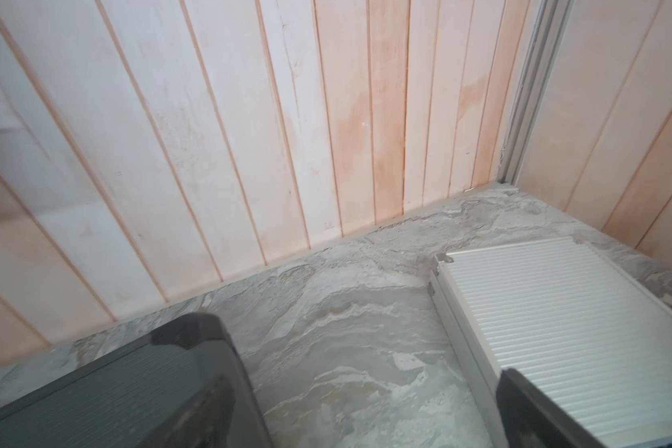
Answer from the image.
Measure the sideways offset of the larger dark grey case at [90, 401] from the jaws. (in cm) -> 18.7 cm left
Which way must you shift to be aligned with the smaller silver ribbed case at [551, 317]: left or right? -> right
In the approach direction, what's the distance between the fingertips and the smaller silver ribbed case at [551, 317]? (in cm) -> 13.7 cm
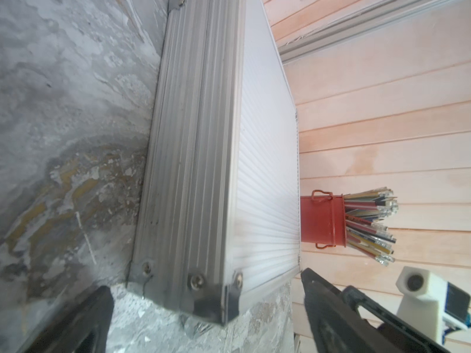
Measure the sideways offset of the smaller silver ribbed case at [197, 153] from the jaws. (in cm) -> 0.6 cm left
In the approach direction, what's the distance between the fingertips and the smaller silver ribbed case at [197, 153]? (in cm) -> 3.6 cm
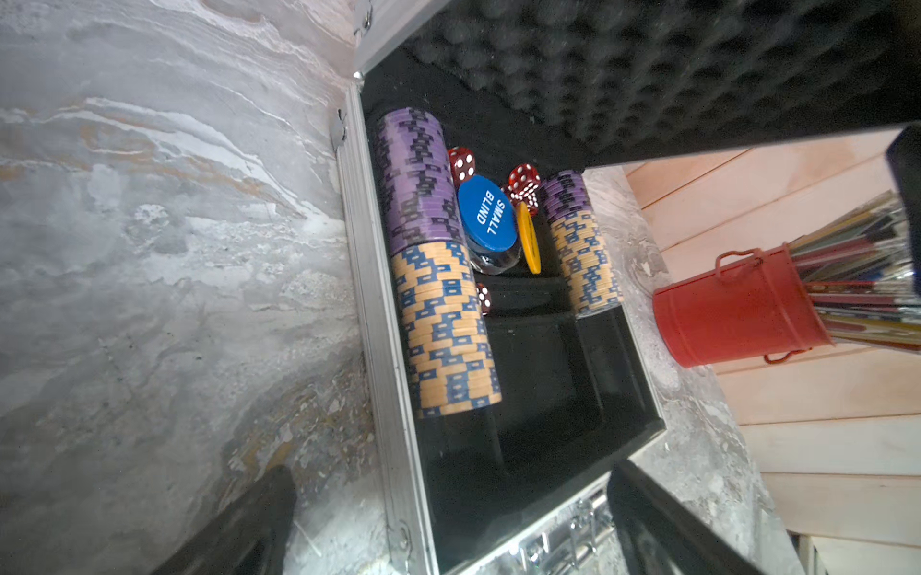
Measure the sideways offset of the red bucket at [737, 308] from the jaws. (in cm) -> 26.7 cm right
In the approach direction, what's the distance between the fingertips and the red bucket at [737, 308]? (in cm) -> 20.0 cm
